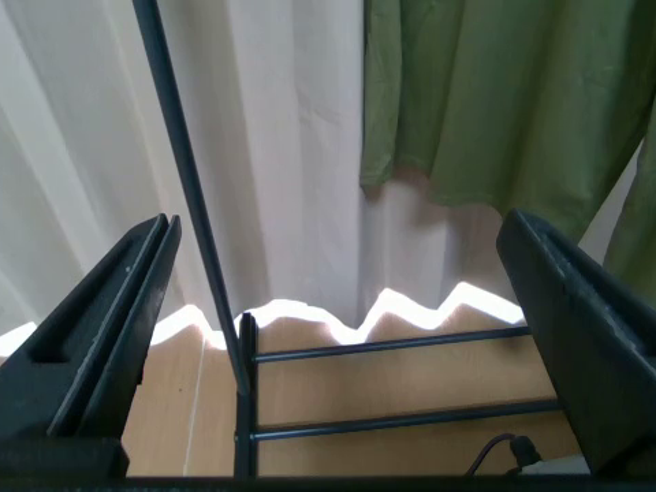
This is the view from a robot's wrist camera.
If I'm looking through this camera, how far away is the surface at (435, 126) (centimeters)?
That's 60.3 cm.
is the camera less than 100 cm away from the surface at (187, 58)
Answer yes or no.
Yes.
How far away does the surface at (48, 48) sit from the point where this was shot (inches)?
Roughly 22.2 in from the viewpoint.
